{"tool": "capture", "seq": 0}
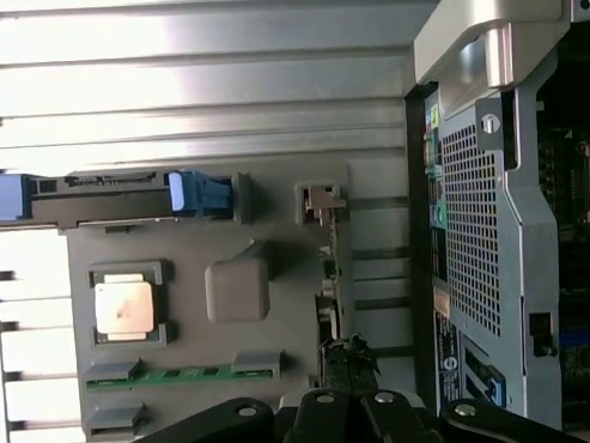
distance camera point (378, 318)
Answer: The depth is 37.2 centimeters.
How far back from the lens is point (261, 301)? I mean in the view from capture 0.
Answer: Roughly 22.9 centimeters from the viewpoint.
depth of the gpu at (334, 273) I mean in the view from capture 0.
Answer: Somewhere near 29.2 centimeters.
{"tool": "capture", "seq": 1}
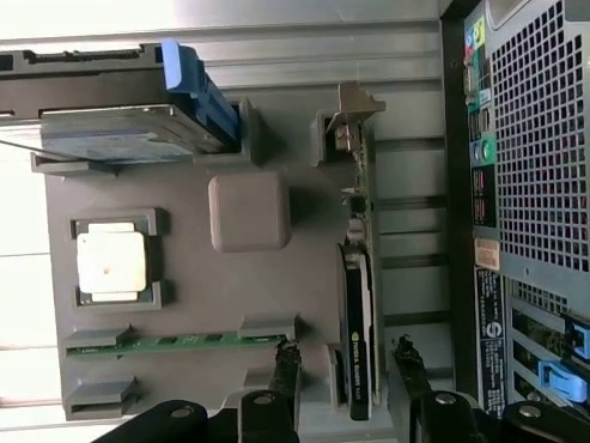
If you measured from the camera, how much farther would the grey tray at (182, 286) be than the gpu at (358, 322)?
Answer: 7.8 centimeters, approximately.
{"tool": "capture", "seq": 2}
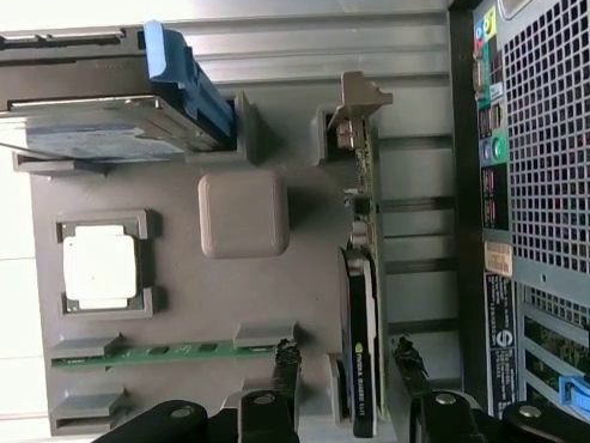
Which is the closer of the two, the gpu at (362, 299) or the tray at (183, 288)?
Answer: Pretty sure it's the gpu.
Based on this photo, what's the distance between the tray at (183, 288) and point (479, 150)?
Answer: Straight line: 20.1 centimeters.
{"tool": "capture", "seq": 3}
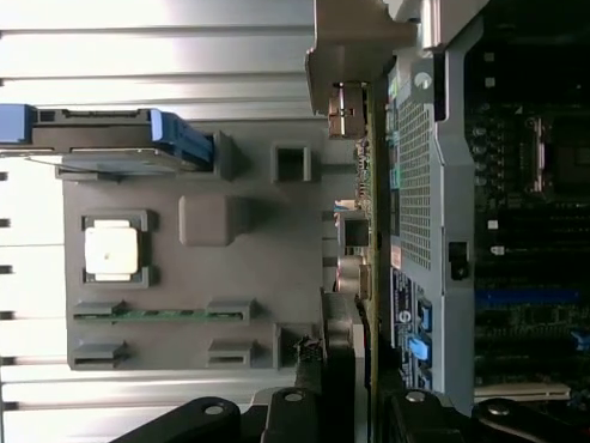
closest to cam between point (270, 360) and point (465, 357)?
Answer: That would be point (465, 357).
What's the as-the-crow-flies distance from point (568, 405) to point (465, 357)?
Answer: About 22.0 centimeters, straight-line.
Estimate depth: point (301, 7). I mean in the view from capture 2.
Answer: I'd estimate 29.8 centimeters.
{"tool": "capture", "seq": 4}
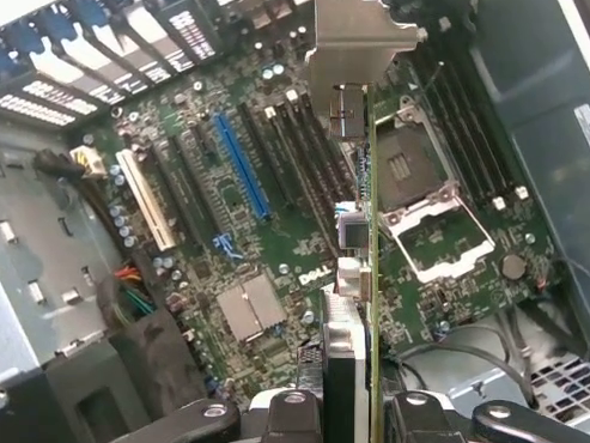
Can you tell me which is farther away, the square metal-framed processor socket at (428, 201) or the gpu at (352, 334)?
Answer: The square metal-framed processor socket lies farther out.
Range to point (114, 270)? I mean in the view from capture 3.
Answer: Around 39.4 centimeters.
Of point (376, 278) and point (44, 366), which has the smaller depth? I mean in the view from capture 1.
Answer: Should be point (376, 278).
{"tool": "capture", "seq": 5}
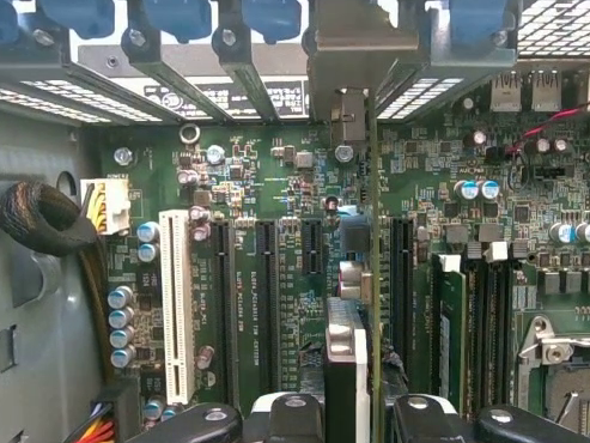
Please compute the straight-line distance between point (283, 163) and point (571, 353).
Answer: I'd say 16.2 centimeters.
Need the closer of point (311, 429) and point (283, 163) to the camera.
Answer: Should be point (311, 429).
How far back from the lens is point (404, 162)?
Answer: It's roughly 21.4 centimeters from the lens.
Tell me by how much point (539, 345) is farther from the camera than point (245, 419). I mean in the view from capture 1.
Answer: Something like 14.9 centimeters.
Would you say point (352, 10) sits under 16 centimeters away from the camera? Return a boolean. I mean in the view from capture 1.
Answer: false
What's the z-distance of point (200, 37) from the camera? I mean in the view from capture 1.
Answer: Roughly 31.8 centimeters from the viewpoint.
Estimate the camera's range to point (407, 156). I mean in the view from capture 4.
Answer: Roughly 38.0 centimeters from the viewpoint.
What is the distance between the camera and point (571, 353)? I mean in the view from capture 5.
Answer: Depth: 21.4 centimeters.
